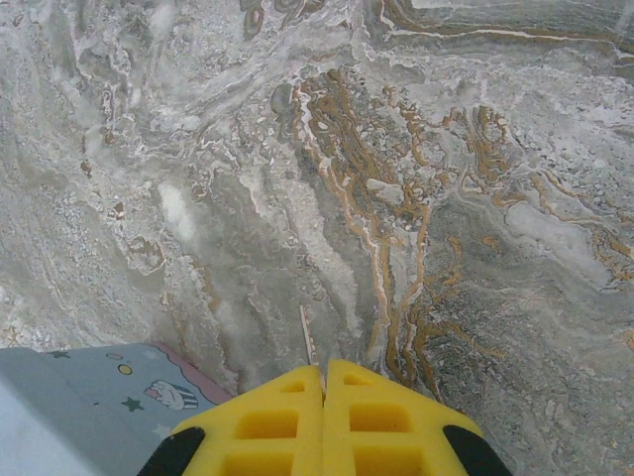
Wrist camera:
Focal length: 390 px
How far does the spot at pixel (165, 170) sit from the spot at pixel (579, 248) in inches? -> 7.0 inches
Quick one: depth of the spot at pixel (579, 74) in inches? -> 5.7 inches
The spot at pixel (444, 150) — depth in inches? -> 6.0 inches
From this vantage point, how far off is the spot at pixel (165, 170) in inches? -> 7.4 inches
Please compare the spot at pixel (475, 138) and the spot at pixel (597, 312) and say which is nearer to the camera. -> the spot at pixel (597, 312)
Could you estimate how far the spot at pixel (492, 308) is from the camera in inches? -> 5.4 inches
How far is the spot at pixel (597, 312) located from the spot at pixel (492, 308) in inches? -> 1.3 inches
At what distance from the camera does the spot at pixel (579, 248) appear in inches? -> 5.2 inches
